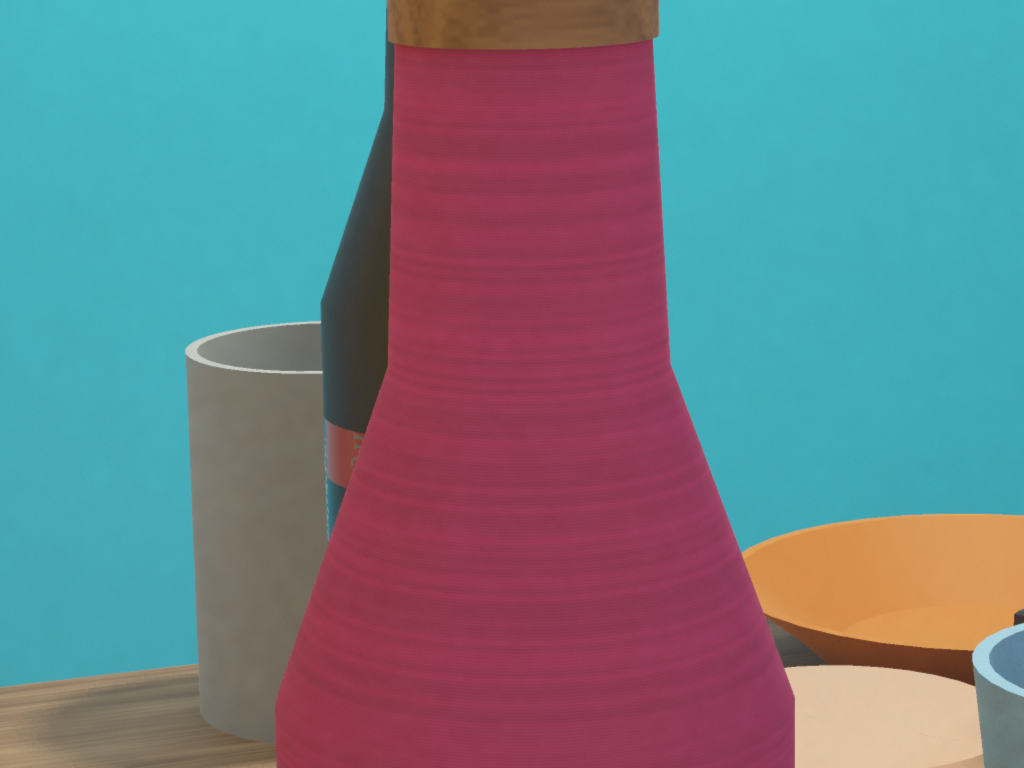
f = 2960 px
viewer distance to the spot at <71, 224>: 112 centimeters.
more remote of the spot at <1017, 89> and the spot at <283, 456>: The spot at <1017, 89>.
the spot at <385, 248> or the spot at <187, 566> nearer camera: The spot at <385, 248>.
the spot at <123, 514> distance from viewpoint: 115 centimeters.
the spot at <588, 14> depth estimate: 31 centimeters.
the spot at <187, 566> distance from the spot at <385, 248>: 60 centimeters.
